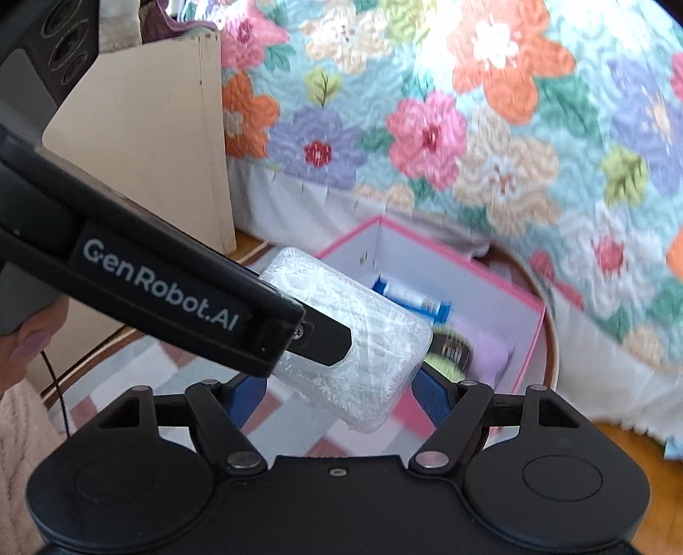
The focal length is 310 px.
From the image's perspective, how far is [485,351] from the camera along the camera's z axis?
392mm

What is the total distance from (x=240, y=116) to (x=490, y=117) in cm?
38.4

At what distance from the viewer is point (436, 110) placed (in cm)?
37.9

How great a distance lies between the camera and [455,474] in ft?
0.176

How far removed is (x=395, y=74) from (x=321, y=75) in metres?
0.114

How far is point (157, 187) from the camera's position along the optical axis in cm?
37.1

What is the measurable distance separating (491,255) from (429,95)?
0.266m

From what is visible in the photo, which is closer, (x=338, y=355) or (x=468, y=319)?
(x=338, y=355)

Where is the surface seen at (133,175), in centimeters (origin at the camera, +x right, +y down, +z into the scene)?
(-26.9, -15.6, 33.0)

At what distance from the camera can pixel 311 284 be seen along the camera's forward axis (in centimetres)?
13.2

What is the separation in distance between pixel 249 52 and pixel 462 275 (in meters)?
0.482

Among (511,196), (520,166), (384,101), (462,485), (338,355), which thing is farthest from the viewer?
(384,101)

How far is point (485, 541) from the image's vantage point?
1.35 inches

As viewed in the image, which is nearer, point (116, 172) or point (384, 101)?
point (116, 172)

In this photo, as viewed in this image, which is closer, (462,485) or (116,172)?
(462,485)

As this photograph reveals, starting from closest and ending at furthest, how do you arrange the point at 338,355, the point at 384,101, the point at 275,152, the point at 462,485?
the point at 462,485
the point at 338,355
the point at 384,101
the point at 275,152

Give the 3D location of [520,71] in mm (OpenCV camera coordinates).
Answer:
(192, -236, 232)

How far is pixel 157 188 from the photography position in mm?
371

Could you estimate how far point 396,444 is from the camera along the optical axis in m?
0.344

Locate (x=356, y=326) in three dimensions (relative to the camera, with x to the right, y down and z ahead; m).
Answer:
(0.007, 0.013, 0.126)

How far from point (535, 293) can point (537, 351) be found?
8.3 cm

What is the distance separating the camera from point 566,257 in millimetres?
310

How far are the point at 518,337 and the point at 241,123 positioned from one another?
55.1cm
